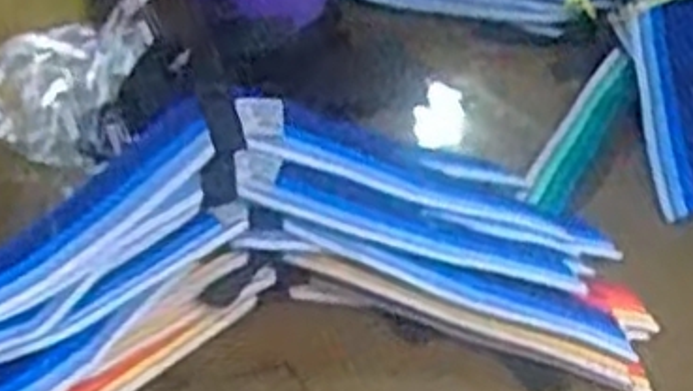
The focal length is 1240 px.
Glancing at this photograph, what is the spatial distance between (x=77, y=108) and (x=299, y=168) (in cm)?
18.4

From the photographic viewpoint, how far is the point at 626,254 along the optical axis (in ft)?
2.22

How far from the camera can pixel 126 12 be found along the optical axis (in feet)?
2.50

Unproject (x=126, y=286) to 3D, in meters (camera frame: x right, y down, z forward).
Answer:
(-0.109, 0.045, 0.607)

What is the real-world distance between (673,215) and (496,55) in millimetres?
222

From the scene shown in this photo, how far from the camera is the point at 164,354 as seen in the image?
594mm

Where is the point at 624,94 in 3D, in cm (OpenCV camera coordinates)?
(16.8, -6.0, 77.7)

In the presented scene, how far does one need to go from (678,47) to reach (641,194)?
0.411ft

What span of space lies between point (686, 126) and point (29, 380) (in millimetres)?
410

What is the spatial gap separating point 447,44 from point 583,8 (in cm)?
9.3

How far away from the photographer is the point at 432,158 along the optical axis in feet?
2.24

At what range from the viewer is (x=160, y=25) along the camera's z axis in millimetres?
781

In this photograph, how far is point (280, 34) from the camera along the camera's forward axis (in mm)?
815

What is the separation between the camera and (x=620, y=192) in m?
0.71

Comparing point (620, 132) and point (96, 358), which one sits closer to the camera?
point (96, 358)

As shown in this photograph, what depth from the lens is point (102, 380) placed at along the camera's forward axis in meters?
0.57

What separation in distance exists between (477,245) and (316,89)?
223 mm

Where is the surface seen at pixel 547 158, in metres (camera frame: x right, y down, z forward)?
(0.117, -0.021, 0.745)

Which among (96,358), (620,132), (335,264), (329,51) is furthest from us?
(329,51)

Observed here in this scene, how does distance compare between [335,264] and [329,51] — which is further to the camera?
[329,51]

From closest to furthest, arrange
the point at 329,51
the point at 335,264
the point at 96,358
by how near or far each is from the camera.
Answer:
the point at 96,358
the point at 335,264
the point at 329,51

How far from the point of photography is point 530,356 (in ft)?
1.94

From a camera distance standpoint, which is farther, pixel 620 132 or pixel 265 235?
pixel 620 132
